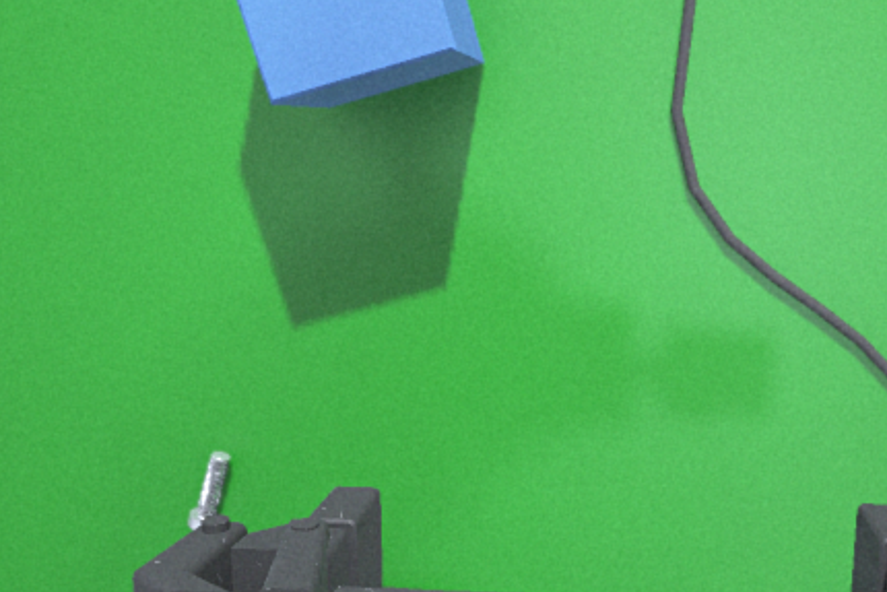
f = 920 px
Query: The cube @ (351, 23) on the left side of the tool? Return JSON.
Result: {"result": true}
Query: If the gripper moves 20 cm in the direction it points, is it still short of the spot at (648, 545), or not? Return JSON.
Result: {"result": false}
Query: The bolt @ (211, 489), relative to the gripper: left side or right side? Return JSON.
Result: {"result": "left"}
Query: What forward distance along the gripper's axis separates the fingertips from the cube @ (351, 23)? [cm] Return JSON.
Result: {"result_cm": 6.7}
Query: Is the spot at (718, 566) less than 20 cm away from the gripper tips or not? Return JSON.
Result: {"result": true}
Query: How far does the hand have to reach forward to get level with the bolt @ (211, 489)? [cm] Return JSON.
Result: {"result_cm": 11.4}
